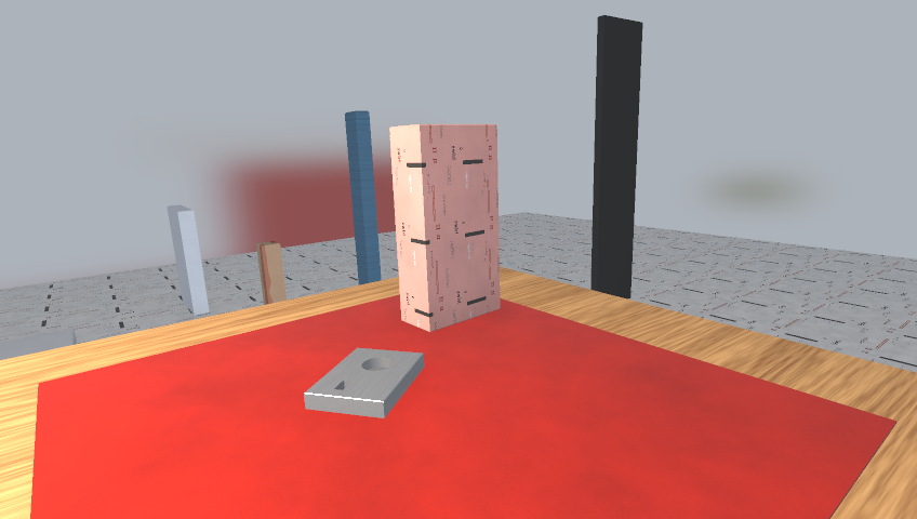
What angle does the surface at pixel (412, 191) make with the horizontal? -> 90°
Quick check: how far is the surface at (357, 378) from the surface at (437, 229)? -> 13 centimetres
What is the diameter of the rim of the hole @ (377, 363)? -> 2 centimetres
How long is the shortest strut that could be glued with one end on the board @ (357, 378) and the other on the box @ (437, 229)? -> 6 centimetres
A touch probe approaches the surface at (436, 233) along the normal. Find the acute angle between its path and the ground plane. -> 0°
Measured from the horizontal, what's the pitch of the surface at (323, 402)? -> 90°
